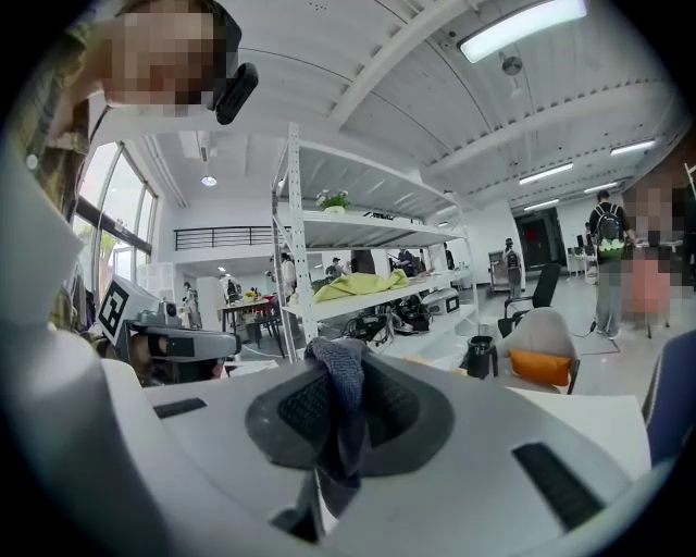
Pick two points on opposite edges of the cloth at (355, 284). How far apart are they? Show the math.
Real span ≈ 53.8 cm
Edge pixels: (318, 290), (405, 276)
Span in the image = sqrt((405 - 318)^2 + (290 - 276)^2) = 88 px
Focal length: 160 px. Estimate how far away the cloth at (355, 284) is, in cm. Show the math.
Depth = focal length * real span / span in the image = 160 * 53.8 / 88 = 97.8 cm
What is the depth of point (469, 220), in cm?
456.0
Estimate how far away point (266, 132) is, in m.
1.276
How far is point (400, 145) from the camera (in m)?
1.992
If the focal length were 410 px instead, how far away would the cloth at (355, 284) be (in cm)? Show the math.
Depth = focal length * real span / span in the image = 410 * 53.8 / 88 = 250.7 cm
